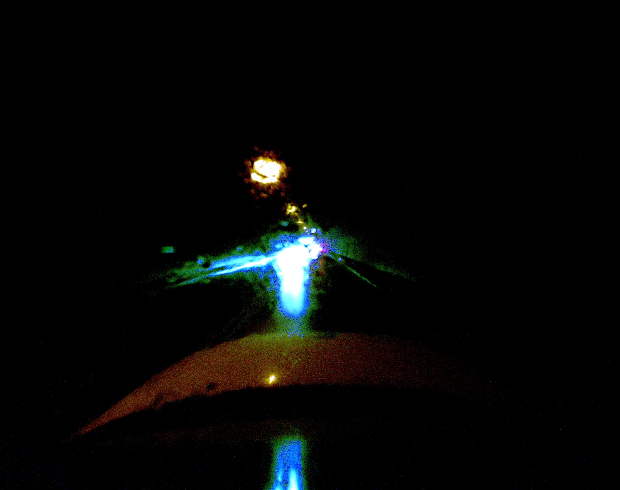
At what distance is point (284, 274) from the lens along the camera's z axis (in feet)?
40.4

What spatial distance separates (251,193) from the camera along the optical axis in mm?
15192

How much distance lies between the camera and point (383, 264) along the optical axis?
11.8 metres

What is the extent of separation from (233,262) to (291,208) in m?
7.07

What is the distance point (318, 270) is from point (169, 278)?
19618mm

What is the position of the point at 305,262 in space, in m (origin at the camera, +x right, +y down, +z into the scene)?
(-1.10, 2.26, 28.67)

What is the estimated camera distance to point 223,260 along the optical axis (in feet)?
53.9

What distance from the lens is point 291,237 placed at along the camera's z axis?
7224cm

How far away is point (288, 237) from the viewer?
236ft

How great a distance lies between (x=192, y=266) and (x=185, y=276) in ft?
4.28

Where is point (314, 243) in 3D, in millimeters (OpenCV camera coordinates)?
(20, -15, 28726)

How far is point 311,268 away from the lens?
93.8 feet

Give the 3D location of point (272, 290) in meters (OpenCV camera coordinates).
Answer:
(-1.44, 1.59, 8.01)

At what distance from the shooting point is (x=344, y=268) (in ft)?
49.8

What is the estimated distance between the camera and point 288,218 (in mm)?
30598
